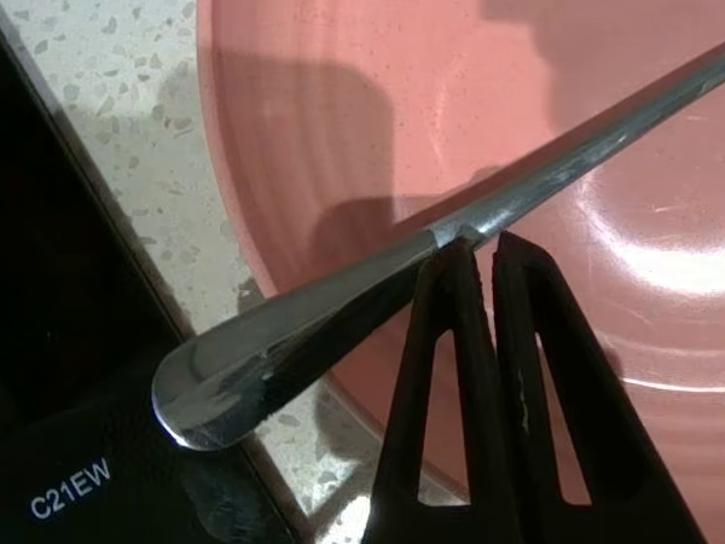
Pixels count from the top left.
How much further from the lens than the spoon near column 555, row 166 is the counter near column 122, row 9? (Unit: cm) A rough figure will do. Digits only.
3
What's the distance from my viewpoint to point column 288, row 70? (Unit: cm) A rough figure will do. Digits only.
16
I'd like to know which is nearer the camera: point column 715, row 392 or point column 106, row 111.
point column 715, row 392
